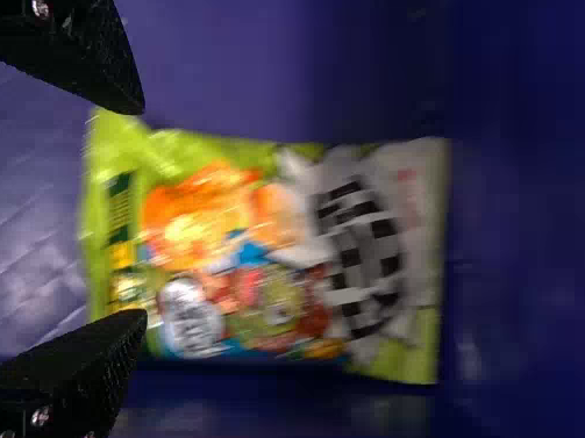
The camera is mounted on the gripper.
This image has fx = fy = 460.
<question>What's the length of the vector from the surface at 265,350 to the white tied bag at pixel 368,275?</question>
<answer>The camera can't see the white tied bag from here.</answer>
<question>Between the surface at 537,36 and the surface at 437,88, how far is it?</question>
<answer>11.8 cm</answer>
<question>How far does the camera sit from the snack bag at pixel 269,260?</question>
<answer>Roughly 28.8 cm from the viewpoint.</answer>
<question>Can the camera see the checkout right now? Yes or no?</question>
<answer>No</answer>
